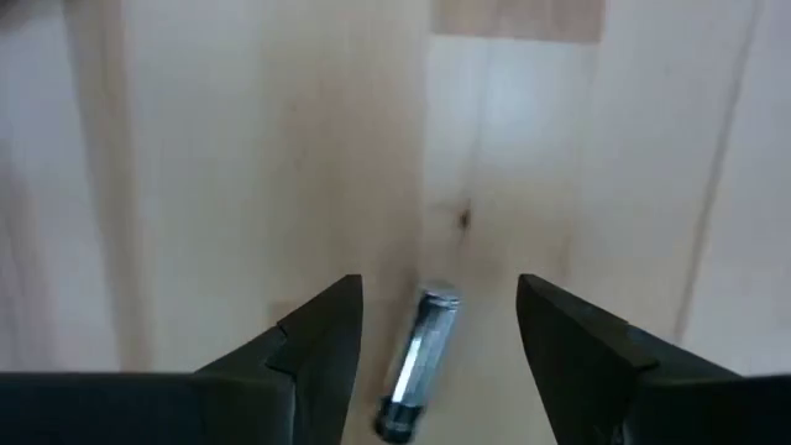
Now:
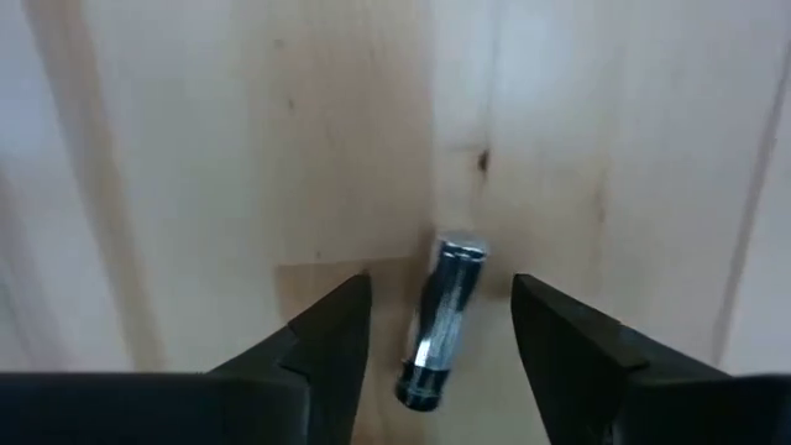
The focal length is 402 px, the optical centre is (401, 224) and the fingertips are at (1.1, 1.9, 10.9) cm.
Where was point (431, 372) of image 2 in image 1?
[407, 408]
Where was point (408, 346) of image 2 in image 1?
[387, 383]
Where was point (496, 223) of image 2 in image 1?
[473, 275]
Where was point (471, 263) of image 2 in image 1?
[449, 311]
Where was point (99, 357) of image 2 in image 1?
[89, 360]
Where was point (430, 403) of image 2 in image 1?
[404, 436]
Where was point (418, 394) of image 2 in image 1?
[393, 428]
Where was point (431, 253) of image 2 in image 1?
[412, 300]
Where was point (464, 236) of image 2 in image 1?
[443, 286]
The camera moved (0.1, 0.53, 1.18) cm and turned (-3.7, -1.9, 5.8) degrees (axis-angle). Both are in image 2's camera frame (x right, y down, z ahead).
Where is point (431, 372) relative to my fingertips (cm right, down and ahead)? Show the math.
In image 1: (407, 408)
Lens distortion: small
Corrected for the turn = (407, 408) rotated by (3.7, 1.9, -5.8) degrees = (437, 376)
Shift in x = 437 − 431 = 6 px, too small to triangulate
Depth by eye ≈ 10.2 cm
Right of the camera = (x − centre x) × depth / focal length = (431 − 401) × 10.2 / 402 = 0.8 cm
Down from the camera = (y − centre y) × depth / focal length = (372 − 224) × 10.2 / 402 = 3.8 cm
From the fingertips = (right, down, depth) − fingertips = (0.8, 3.8, 10.2) − (1.1, 1.9, 10.9) = (-0.3, 1.9, -0.7) cm
Between the fingers? maybe
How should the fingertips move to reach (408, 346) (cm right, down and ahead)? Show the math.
In image 1: (387, 383)
Lens distortion: small
Corrected for the turn = (387, 383) rotated by (3.7, 1.9, -5.8) degrees = (415, 354)
Shift in y = 354 − 346 = 8 px, too small to triangulate
Depth by eye ≈ 11.0 cm
Right of the camera = (x − centre x) × depth / focal length = (408 − 401) × 11.0 / 402 = 0.2 cm
Down from the camera = (y − centre y) × depth / focal length = (346 − 224) × 11.0 / 402 = 3.3 cm
From the fingertips = (right, down, depth) − fingertips = (0.2, 3.3, 11.0) − (1.1, 1.9, 10.9) = (-0.9, 1.4, 0.1) cm
Between the fingers? maybe
